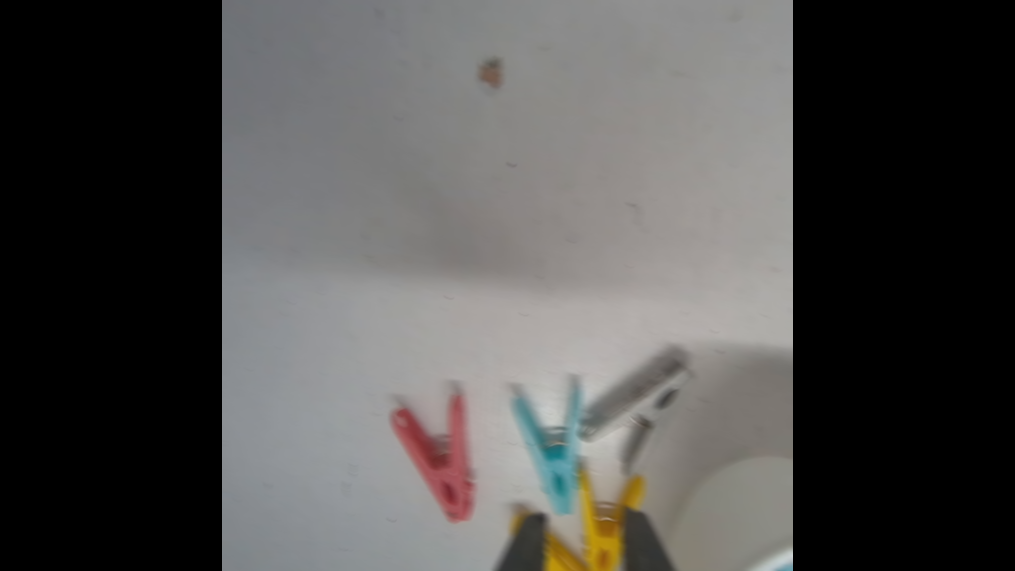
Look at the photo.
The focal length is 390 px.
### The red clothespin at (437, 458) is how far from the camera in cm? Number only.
18

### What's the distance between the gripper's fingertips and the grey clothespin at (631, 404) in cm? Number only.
9

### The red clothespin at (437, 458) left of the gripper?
yes

